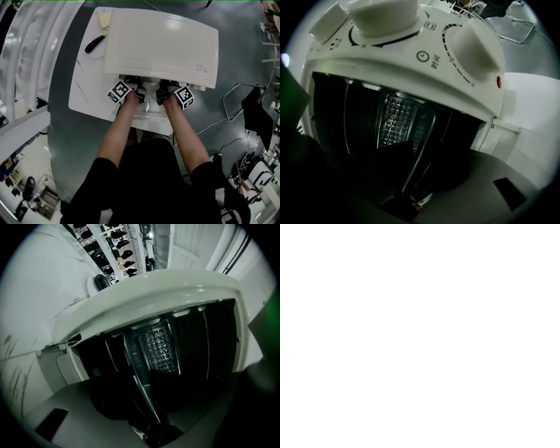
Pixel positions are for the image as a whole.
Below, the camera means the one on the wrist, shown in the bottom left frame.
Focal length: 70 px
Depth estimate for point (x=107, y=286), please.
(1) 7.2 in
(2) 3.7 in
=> (1)
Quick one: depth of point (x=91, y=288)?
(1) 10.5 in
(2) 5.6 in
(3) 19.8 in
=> (2)
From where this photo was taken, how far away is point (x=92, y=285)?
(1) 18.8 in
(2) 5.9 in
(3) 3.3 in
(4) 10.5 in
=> (2)
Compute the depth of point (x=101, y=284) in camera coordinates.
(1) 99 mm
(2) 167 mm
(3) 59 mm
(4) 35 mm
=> (2)
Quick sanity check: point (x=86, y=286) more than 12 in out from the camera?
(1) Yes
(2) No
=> (2)
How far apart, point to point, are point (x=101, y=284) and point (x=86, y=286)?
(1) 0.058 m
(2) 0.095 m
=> (1)
